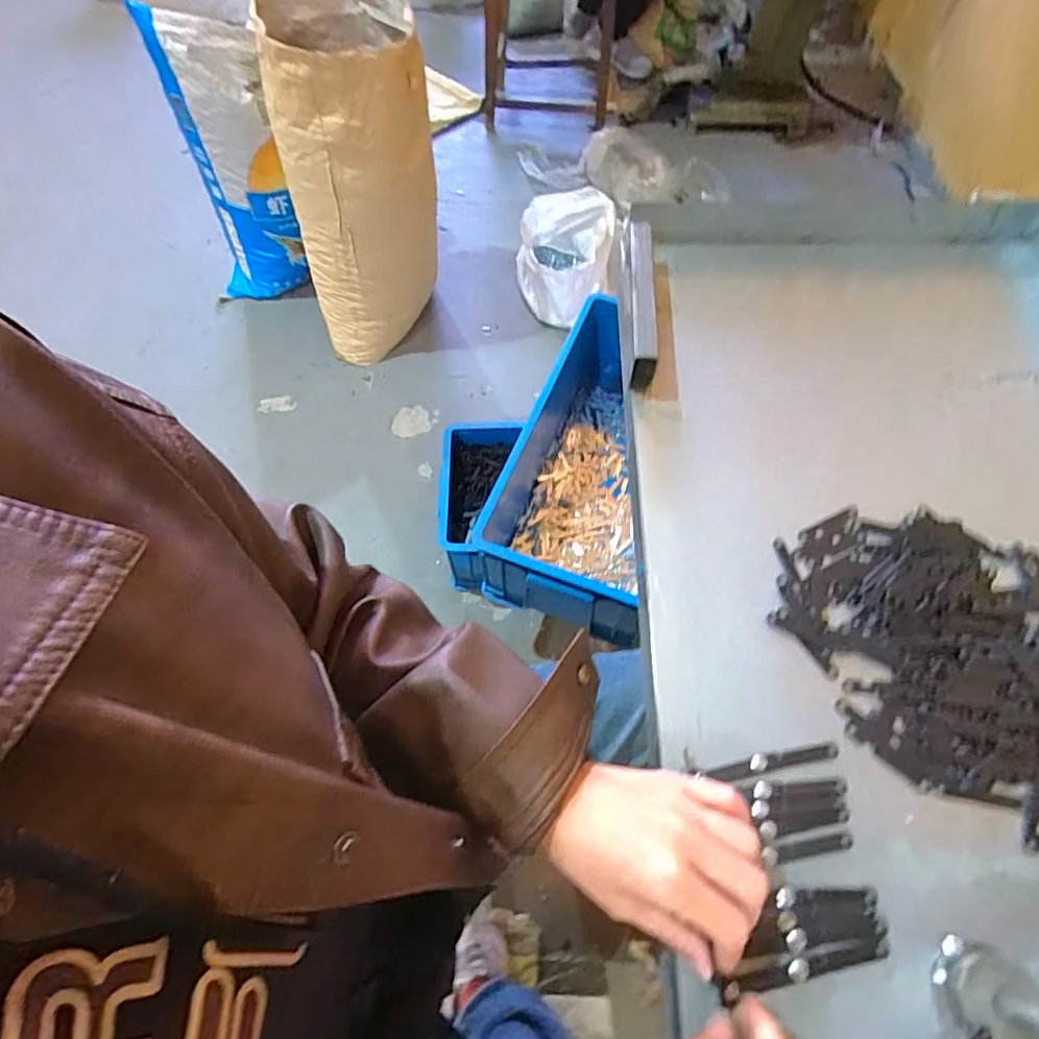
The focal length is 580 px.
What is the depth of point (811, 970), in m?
0.291
